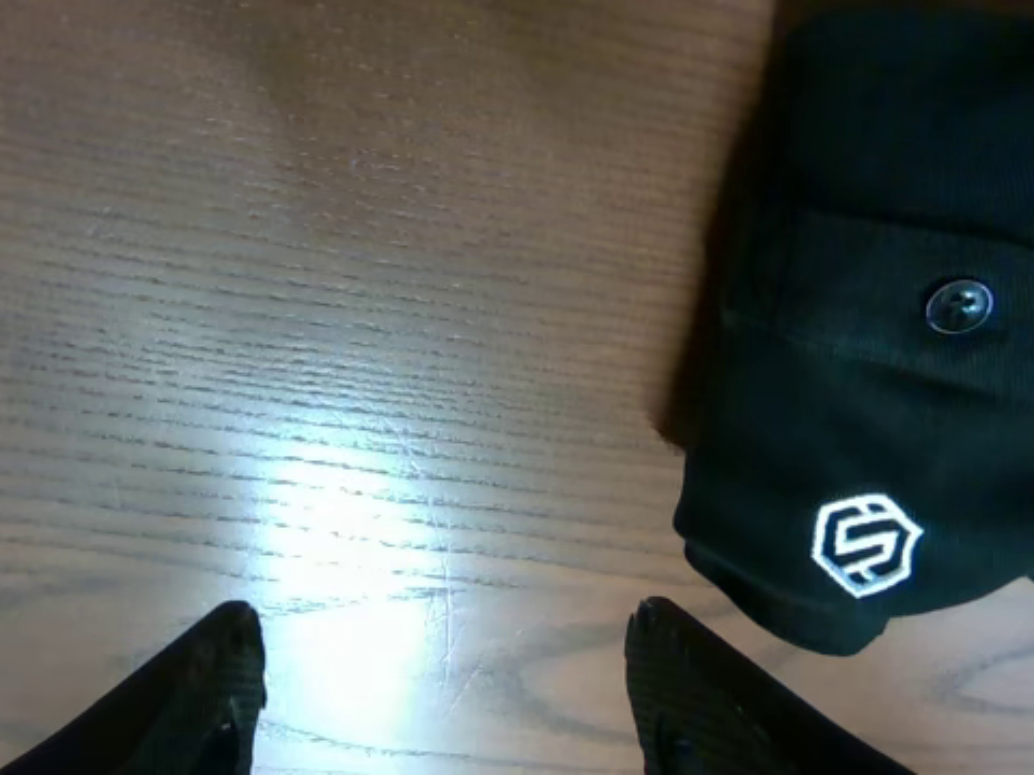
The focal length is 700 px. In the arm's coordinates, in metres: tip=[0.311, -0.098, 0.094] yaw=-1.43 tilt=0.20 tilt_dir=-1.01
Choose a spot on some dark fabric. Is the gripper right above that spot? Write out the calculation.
Dark fabric: pixel (951, 149)
Going straight down, the gripper lands at: (373, 374)
Error right in the image ~ 0.112 m
Error up in the image ~ 0.062 m
Image right, in the arm's axes = (cos(yaw), sin(yaw)) = (cos(-1.43), sin(-1.43)) = (0.140, -0.990)
Image up, in the arm's axes = (-sin(yaw), cos(yaw)) = (0.990, 0.140)
Move = error right * image right + error up * image up = 0.112 * (0.140, -0.990) + 0.062 * (0.990, 0.140) = (0.077, -0.102) m
Target = tip + move = (0.311, -0.098) + (0.077, -0.102) = (0.388, -0.200) m
Length of the move = sqrt(0.077**2 + (-0.102)**2) = 0.128 m
Lined up (within 0.02 m)? 0.128 >= 0.02, so no
